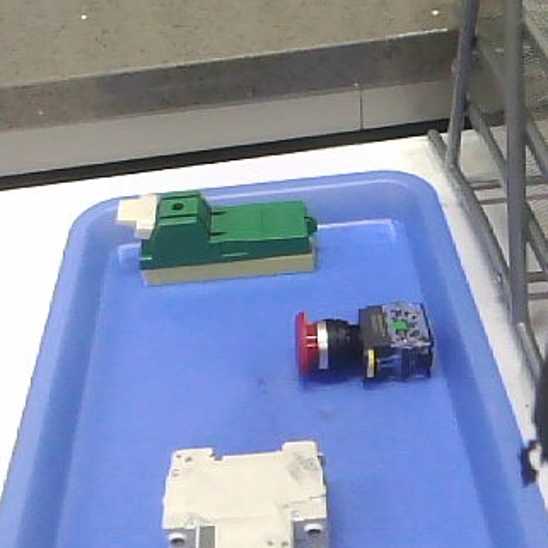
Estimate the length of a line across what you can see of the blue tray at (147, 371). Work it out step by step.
Actual size: about 25.5 cm
Opposite edges: (29, 397), (506, 397)
Size in pixels = 506 - 29 = 477 px
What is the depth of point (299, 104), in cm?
66.9
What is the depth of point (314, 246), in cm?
56.8
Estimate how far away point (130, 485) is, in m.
0.444
